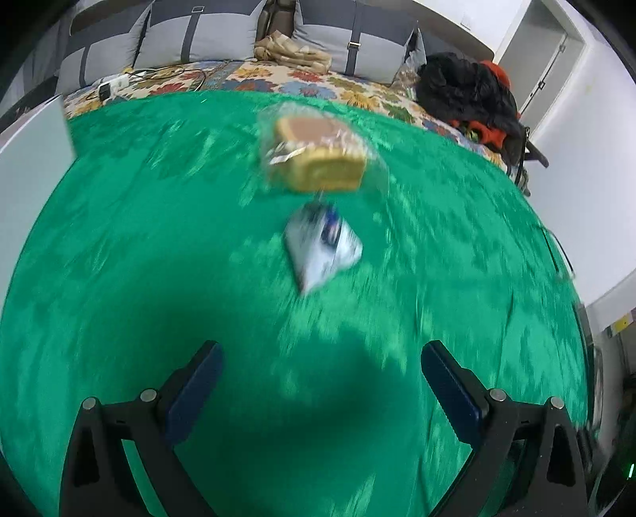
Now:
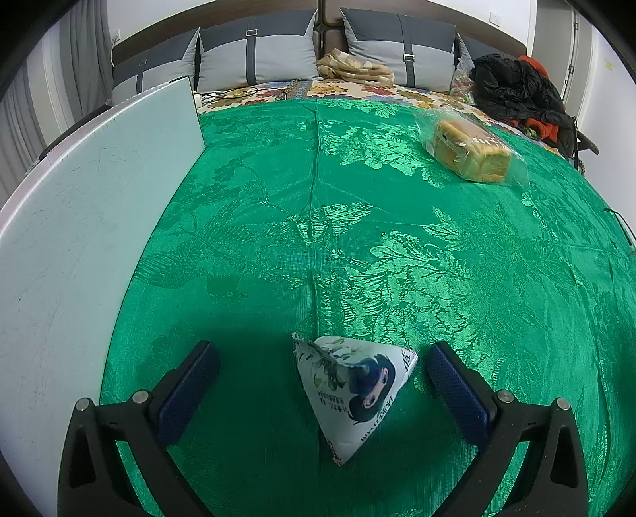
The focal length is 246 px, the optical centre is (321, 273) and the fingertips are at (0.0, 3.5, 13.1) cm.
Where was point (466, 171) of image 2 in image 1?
[287, 181]
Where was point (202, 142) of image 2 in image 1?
[74, 153]
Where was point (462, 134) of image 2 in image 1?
[291, 135]
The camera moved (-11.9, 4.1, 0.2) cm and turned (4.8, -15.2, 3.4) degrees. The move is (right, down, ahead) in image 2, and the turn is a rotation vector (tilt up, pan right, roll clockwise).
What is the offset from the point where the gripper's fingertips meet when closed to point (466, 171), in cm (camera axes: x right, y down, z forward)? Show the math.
Same point in image 1: (287, 181)
Lens distortion: too large to triangulate
Estimated depth: about 19.4 cm
Right of the camera: about 14.2 cm
Down from the camera: about -9.9 cm
From the fingertips = (right, down, depth) - fingertips = (14.2, -9.9, 19.4) - (0.0, 3.5, 13.1) = (14.2, -13.4, 6.3) cm
Between the fingers? no
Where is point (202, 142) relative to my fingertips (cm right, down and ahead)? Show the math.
Same point in image 1: (74, 153)
Lens distortion: too large to triangulate
Estimated depth: about 23.7 cm
Right of the camera: about -14.0 cm
Down from the camera: about -15.5 cm
From the fingertips = (right, down, depth) - fingertips = (-14.0, -15.5, 23.7) - (0.0, 3.5, 13.1) = (-14.0, -19.0, 10.6) cm
Between the fingers? no
